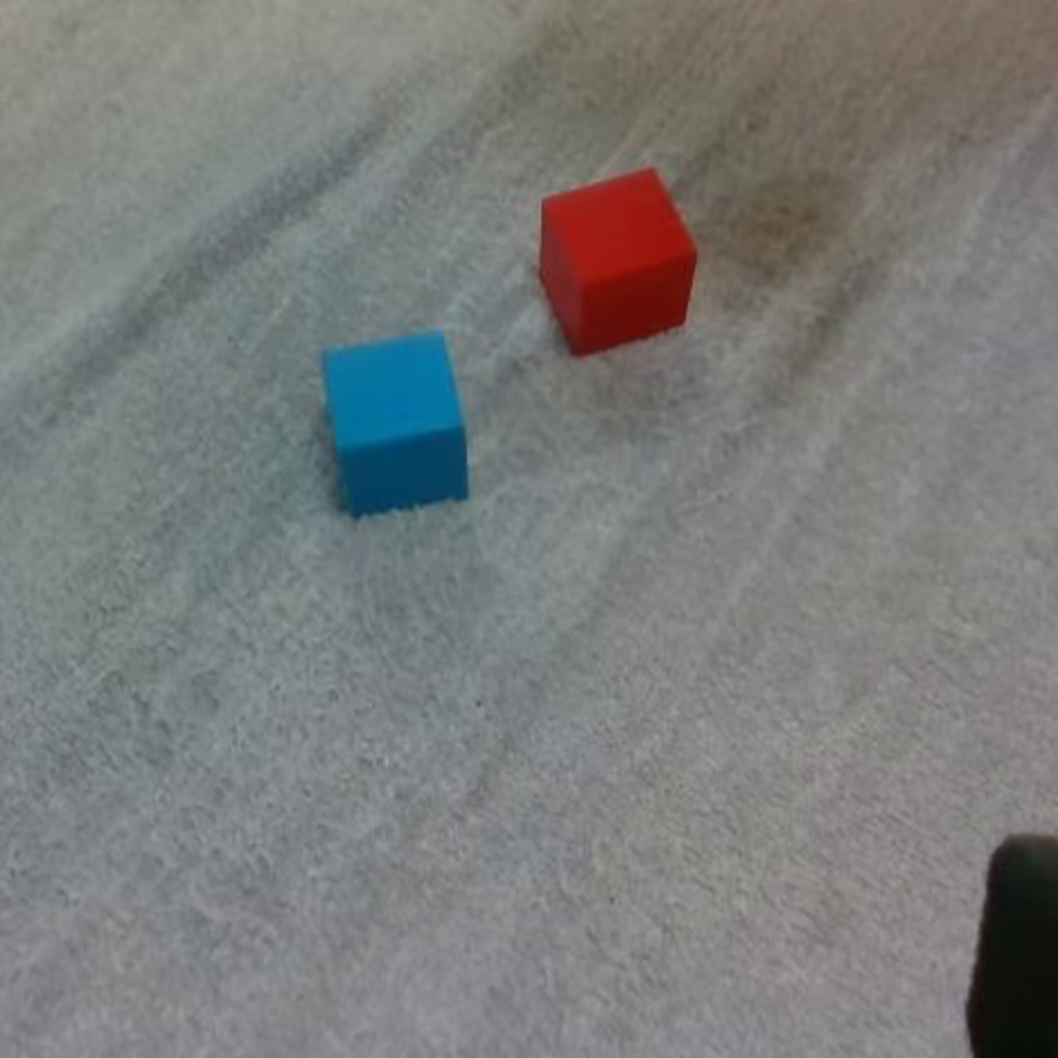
Prompt: Which way, up or down in the image, would the blue cube at <398, 422> have to slide to end up at the red cube at <619, 256>?
(A) down
(B) up
Response: B

Prompt: The red cube at <619, 256> is where the blue cube at <398, 422> has to end up. Which way does it move, left or right?
(A) left
(B) right
Response: B

Prompt: if the fingers only open to 91 millimetres, is the red cube at <619, 256> too wide for them?
(A) Yes
(B) No
Response: B

Prompt: So the gripper opens to 23 millimetres. Is the blue cube at <398, 422> narrow enough for it?
(A) No
(B) Yes
Response: A

